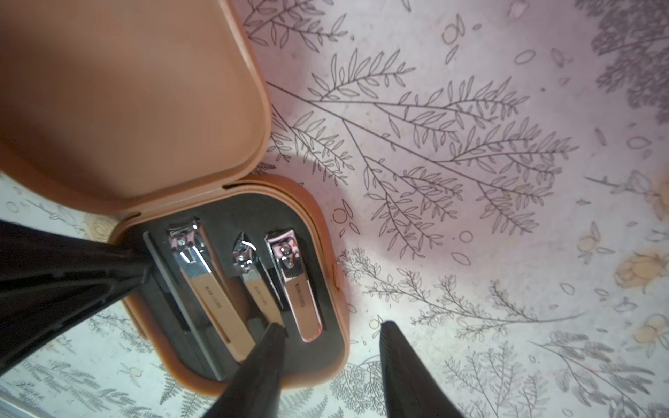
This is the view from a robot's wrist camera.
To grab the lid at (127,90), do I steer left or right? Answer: Left
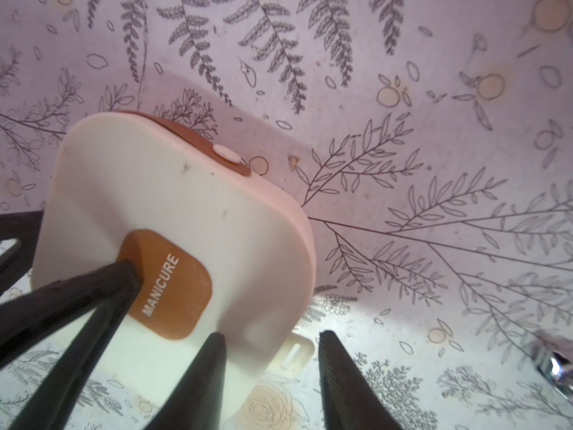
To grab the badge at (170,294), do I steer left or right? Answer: Left
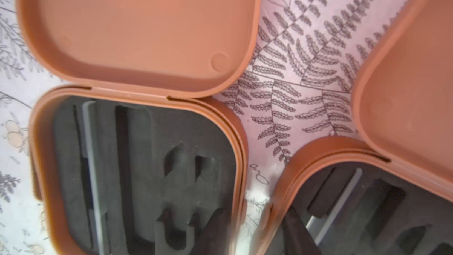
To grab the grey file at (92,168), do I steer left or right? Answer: Left
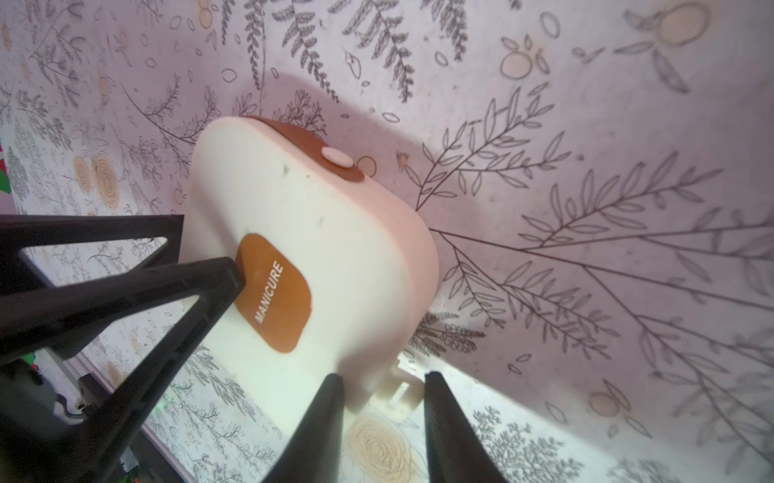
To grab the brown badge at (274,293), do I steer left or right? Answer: Left
